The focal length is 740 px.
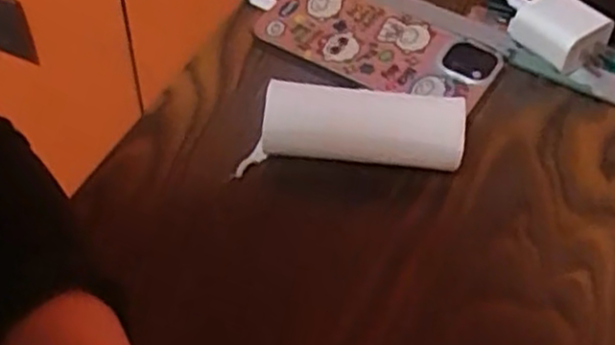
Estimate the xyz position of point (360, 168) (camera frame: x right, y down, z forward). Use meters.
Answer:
(0.027, -0.002, 0.379)

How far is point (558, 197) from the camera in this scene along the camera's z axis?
1.240 feet

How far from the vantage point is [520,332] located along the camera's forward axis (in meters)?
0.329

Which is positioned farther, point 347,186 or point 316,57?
point 316,57

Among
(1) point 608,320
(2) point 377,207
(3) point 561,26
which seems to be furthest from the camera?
(3) point 561,26

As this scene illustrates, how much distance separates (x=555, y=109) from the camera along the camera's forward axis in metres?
0.408

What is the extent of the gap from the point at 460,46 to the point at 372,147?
0.316ft

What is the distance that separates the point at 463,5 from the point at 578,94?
0.089 meters

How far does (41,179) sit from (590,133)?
27.7 centimetres

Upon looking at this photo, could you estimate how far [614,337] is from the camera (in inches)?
13.04

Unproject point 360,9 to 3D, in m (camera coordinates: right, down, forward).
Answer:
(0.032, -0.098, 0.453)

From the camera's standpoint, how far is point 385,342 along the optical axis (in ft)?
1.063

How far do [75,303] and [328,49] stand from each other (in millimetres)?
225

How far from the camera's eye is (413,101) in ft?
1.221

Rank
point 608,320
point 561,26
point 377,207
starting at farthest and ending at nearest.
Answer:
point 561,26 > point 377,207 > point 608,320

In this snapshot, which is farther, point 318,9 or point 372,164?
point 318,9

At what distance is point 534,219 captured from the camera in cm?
36.5

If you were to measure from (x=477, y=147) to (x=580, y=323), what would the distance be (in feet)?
0.349

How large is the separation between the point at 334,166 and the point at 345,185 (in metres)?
0.011

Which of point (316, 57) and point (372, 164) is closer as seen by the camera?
point (372, 164)

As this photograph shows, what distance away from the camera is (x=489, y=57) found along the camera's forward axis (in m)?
0.418

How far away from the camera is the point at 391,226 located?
0.363m

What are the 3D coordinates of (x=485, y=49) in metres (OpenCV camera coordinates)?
(0.101, -0.069, 0.425)
